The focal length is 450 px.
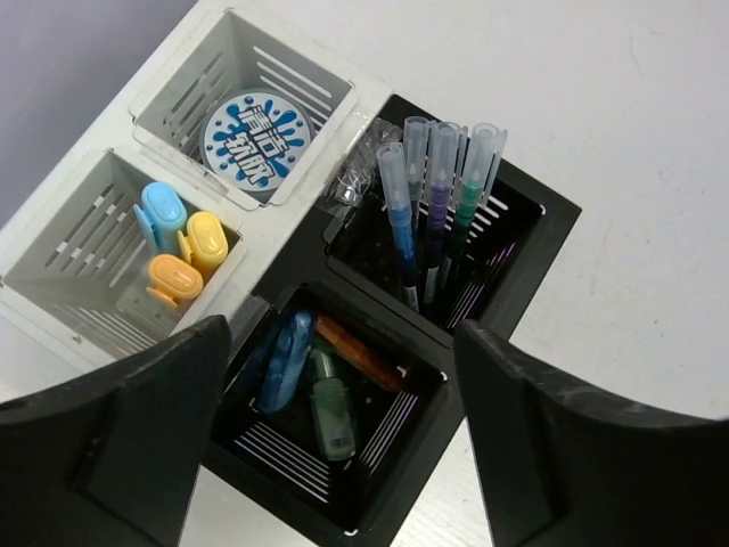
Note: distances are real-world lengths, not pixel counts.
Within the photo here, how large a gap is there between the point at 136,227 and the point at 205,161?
0.195 ft

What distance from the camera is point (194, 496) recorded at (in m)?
0.30

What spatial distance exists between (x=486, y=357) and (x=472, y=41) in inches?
13.53

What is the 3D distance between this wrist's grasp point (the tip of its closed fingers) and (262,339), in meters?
0.06

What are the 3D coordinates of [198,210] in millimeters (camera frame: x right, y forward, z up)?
(-70, 198, 30)

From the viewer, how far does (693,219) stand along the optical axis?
353mm

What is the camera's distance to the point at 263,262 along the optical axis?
19.6 centimetres

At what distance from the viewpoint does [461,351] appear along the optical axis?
145mm

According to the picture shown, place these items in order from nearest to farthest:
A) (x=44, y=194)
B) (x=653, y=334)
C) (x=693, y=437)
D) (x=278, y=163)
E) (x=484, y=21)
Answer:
1. (x=693, y=437)
2. (x=44, y=194)
3. (x=278, y=163)
4. (x=653, y=334)
5. (x=484, y=21)

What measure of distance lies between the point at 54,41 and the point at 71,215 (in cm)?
18.9

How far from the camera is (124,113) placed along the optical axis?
8.10 inches

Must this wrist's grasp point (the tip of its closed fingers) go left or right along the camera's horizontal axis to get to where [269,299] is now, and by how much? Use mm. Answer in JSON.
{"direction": "left", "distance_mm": 32}

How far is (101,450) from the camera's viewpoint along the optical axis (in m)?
0.08

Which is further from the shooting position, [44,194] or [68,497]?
[44,194]

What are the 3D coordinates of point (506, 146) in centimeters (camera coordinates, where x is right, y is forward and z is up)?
(12.1, 35.7, 10.5)

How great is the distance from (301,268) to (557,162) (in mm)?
260

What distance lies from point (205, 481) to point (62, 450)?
26.3cm

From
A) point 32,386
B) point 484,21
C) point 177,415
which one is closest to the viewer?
point 177,415

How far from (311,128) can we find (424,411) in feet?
0.53

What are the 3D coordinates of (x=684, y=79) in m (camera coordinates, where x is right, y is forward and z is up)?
(0.279, 0.376, 0.169)

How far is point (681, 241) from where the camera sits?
34.9 centimetres

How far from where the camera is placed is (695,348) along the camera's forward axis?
0.33 meters

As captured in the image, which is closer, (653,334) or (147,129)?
(147,129)

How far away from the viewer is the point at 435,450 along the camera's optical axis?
0.607 feet

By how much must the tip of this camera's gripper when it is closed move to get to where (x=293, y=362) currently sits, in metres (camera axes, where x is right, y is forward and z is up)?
(-0.027, 0.084, -0.028)

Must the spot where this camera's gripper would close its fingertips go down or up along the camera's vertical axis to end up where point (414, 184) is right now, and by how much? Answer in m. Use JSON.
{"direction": "up", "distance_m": 0.062}
